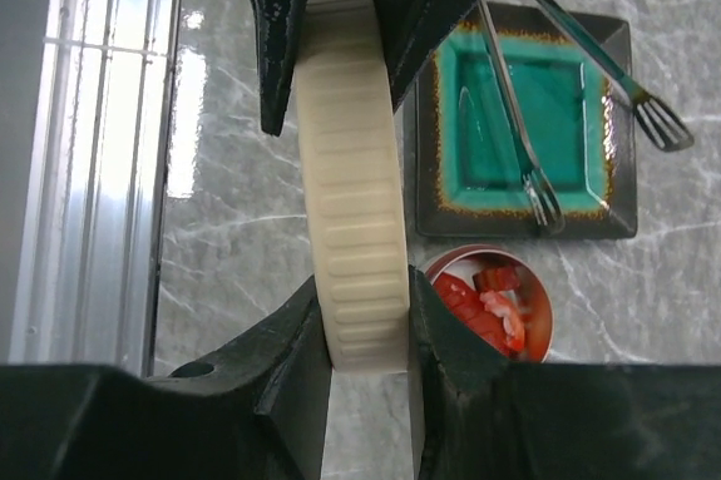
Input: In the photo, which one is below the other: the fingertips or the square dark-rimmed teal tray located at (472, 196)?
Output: The fingertips.
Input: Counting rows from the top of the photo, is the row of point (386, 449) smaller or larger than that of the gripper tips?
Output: Larger.
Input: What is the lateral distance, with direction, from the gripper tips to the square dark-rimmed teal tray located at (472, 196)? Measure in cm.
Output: Right 7.5 cm.
